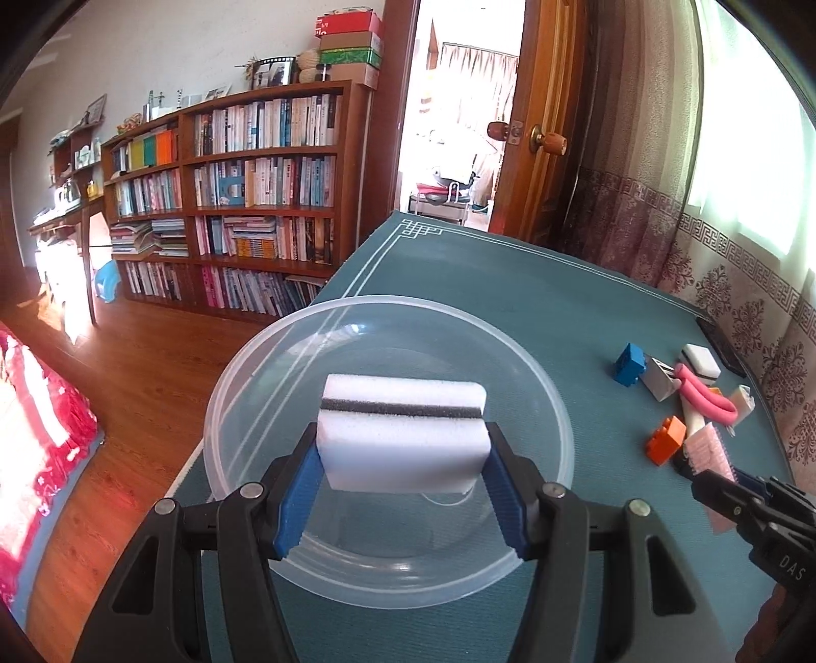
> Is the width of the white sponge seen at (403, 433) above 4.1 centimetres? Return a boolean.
True
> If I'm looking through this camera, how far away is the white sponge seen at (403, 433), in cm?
That's 9.8 centimetres.
